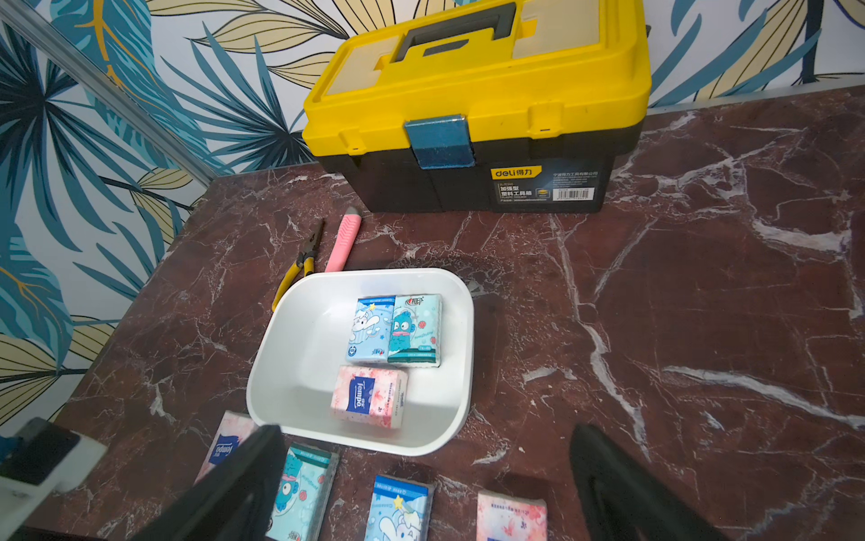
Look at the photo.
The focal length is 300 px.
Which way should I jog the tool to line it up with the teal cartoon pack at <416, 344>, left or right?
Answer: left
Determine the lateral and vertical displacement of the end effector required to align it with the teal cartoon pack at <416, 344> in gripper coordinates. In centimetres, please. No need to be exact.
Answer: left: 1, down: 13
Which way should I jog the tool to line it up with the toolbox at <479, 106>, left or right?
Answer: right
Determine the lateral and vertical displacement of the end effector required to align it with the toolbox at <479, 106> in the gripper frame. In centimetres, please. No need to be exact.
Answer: right: 5, up: 9
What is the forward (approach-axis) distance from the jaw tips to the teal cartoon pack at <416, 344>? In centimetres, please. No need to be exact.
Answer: 19
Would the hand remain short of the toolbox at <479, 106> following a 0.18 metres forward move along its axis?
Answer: yes
